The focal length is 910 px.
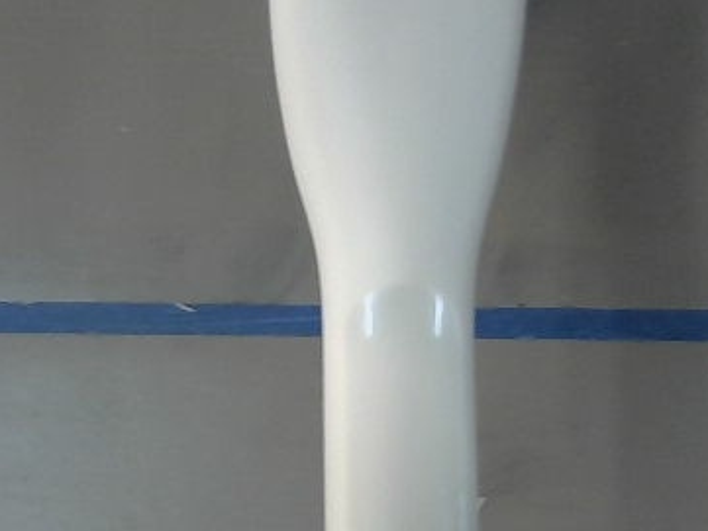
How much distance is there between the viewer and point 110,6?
0.908 feet

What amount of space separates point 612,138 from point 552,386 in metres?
0.077

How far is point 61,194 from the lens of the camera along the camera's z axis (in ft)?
0.914

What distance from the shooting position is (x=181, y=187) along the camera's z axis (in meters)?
0.279

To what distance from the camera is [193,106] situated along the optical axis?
278mm

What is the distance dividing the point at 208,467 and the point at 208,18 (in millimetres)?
137

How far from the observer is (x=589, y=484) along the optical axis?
0.923 feet

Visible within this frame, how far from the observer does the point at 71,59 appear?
277mm

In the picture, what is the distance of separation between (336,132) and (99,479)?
0.599 ft

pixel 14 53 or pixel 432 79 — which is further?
pixel 14 53

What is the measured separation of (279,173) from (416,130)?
0.142 metres

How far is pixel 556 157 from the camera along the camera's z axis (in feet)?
0.912

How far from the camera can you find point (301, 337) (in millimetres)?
280

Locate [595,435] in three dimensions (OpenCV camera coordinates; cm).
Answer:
(7.5, 5.3, 28.1)

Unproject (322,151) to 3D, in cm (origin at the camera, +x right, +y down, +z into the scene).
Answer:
(-0.5, -1.8, 14.4)

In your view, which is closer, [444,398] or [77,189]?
[444,398]

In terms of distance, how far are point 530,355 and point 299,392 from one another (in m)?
0.072

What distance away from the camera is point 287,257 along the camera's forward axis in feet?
0.916

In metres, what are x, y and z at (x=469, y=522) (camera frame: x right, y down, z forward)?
(0.018, 0.040, 0.139)

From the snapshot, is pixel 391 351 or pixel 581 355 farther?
pixel 581 355

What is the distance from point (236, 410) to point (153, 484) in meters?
0.036
